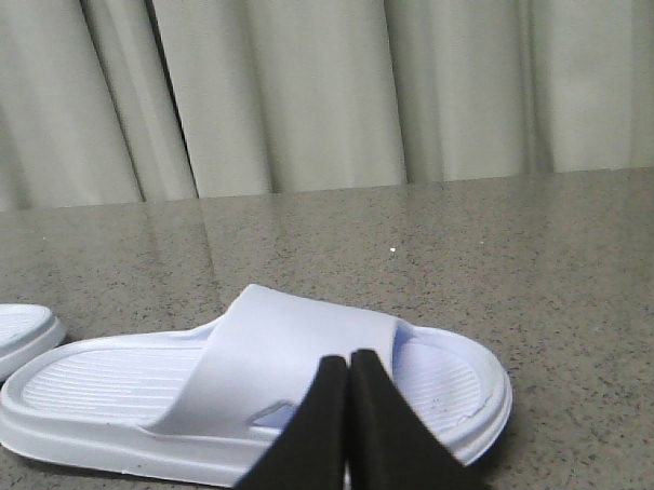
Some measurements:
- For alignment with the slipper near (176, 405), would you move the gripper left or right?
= left
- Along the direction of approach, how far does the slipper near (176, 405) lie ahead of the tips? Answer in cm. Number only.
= 7.6
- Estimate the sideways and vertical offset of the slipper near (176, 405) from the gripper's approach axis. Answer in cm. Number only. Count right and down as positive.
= (-6.7, 6.0)
